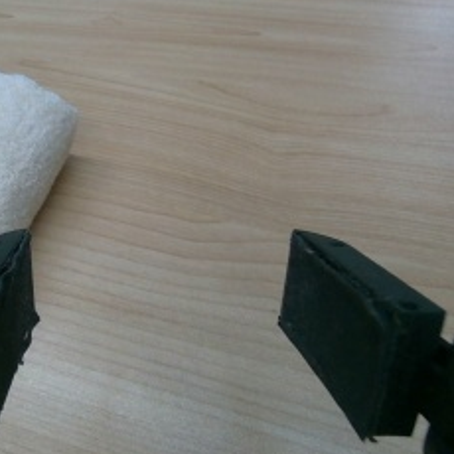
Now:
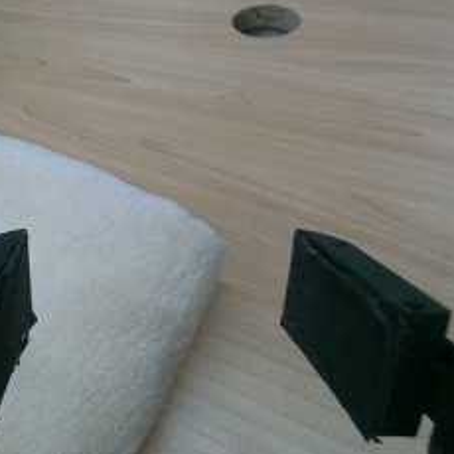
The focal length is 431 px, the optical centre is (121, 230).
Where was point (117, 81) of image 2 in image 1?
[0, 18]
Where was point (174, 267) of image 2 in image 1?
[22, 122]
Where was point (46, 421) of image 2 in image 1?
out of view
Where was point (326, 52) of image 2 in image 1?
out of view
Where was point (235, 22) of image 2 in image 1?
out of view
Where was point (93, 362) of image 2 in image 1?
out of view
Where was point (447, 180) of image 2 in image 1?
[277, 64]
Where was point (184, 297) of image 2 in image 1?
[32, 145]
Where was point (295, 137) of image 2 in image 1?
[155, 45]
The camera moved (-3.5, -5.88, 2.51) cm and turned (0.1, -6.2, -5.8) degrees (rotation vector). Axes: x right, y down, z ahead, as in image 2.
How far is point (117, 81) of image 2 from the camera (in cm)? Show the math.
In image 1: (0, 18)
Lens distortion: small
Without the rotation = (0, 18) rotated by (-0.1, 6.2, 5.8) degrees = (70, 15)
Disparity in y = 15 - 81 = -66 px
Pixels from centre = 15 - 230 = -215 px
Depth = (focal length * move down - pixels from centre * move ahead) / disparity = (431 * (-5.88) - (-215) * 2.51) / (-66) = (-2534.28 - (-539.65)) / (-66) = -1994.63 / (-66) = 30.2 cm
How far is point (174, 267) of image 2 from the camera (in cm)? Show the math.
In image 1: (22, 122)
Lens distortion: small
Without the rotation = (22, 122) rotated by (-0.1, 6.2, 5.8) degrees = (81, 118)
Disparity in y = 118 - 267 = -149 px
Pixels from centre = 118 - 230 = -112 px
Depth = (focal length * move down - pixels from centre * move ahead) / disparity = (431 * (-5.88) - (-112) * 2.51) / (-149) = (-2534.28 - (-281.12)) / (-149) = -2253.16 / (-149) = 15.1 cm
